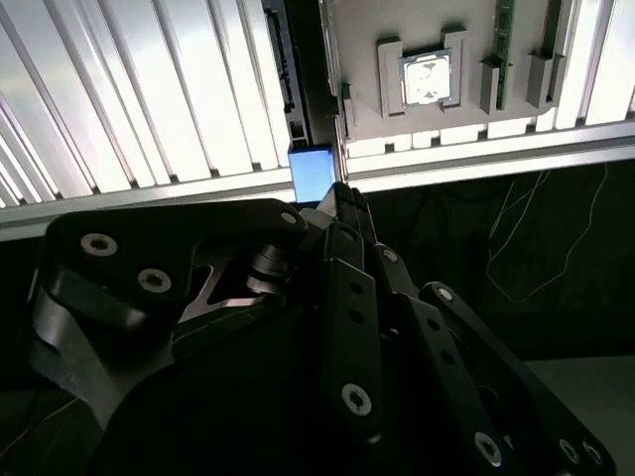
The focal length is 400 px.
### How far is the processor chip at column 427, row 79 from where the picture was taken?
~289mm.

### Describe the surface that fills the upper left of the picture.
It is a silvery, ridged metal surface with long parallel grooves.

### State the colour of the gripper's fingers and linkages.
The gripper's fingers and linkages are black.

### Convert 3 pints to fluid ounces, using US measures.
Three US pints equal 48 US fluid ounces.

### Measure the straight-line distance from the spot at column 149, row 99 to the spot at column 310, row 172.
~211mm.

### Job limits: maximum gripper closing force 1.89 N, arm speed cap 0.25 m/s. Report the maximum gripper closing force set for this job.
The maximum gripper closing force is 1.89 N.

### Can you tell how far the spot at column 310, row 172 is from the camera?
~183mm.

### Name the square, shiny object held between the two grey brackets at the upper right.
A processor chip

